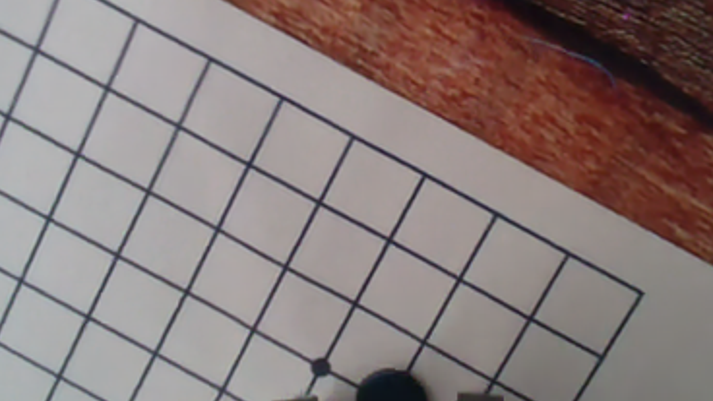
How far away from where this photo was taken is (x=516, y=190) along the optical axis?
0.250 meters

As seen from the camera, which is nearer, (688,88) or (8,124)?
(688,88)

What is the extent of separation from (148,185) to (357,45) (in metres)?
0.076

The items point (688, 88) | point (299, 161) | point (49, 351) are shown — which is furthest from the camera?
point (49, 351)

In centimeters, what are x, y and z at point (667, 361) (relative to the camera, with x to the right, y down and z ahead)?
(9.1, 4.7, 25.4)

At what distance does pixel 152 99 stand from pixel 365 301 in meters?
0.087

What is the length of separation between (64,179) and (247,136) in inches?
2.30

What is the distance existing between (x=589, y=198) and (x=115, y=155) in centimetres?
14.1

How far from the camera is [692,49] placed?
0.235 metres

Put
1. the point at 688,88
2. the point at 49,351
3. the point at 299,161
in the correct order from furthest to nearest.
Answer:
the point at 49,351 → the point at 299,161 → the point at 688,88

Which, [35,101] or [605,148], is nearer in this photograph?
[605,148]

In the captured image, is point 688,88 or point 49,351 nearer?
point 688,88

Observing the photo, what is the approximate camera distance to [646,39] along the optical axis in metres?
0.237

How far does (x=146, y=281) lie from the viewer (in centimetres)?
27.4

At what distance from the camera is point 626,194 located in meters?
0.246

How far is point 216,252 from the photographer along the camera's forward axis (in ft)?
0.880

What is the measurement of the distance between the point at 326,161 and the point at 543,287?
0.074 meters

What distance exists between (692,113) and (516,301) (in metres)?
0.073

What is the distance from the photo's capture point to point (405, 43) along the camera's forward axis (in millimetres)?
247

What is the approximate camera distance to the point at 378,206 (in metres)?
0.258

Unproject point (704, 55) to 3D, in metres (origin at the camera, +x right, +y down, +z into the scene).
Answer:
(0.095, -0.040, 0.235)

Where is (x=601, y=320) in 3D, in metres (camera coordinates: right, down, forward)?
(0.072, 0.035, 0.254)

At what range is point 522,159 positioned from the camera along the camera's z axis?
249 millimetres
